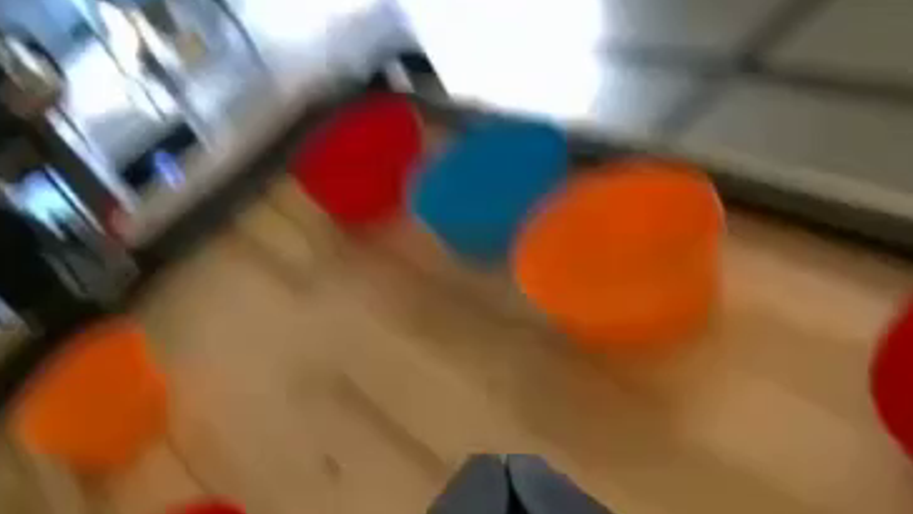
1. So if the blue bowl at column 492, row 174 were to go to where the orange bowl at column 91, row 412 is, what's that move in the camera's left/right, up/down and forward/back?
left: 30.7cm; down: 17.8cm; forward: 2.1cm
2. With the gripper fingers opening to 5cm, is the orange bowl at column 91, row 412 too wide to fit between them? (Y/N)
Y
